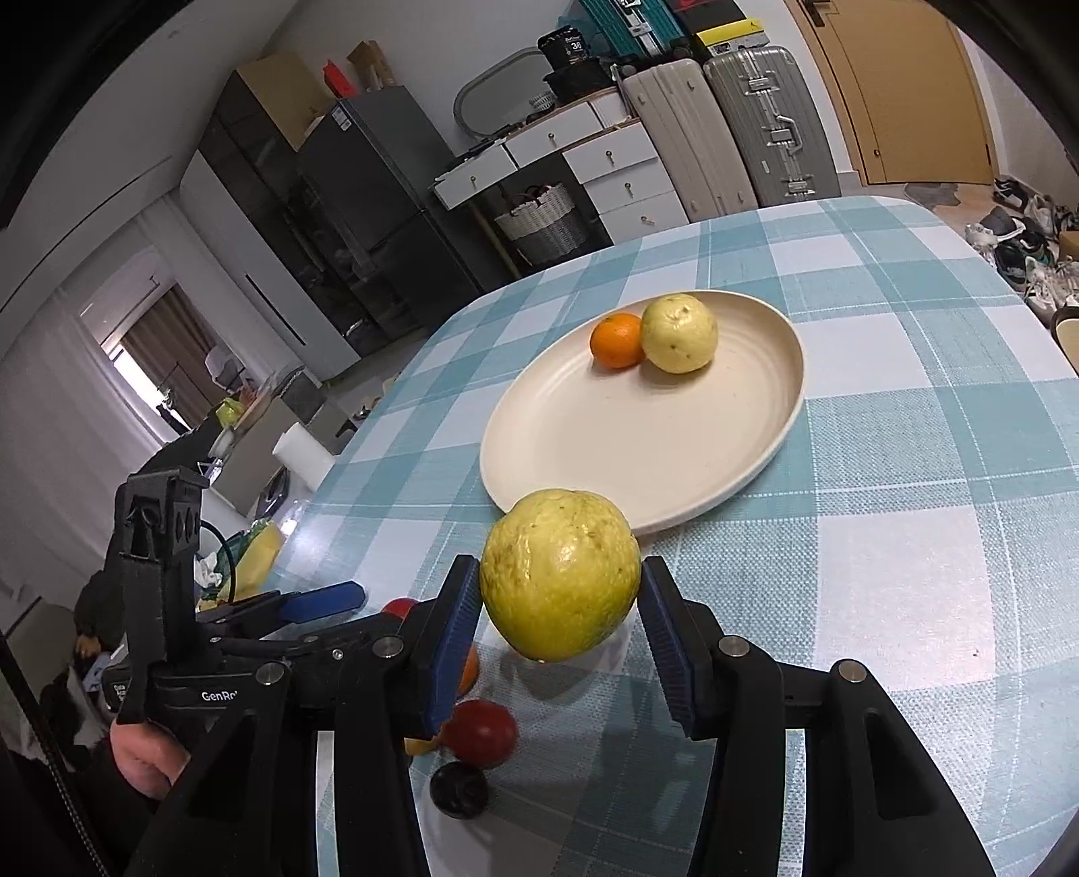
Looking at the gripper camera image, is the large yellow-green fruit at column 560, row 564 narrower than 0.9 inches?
No.
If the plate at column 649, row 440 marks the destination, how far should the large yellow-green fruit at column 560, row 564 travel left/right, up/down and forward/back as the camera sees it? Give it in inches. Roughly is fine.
2 right, 2 up and 5 forward
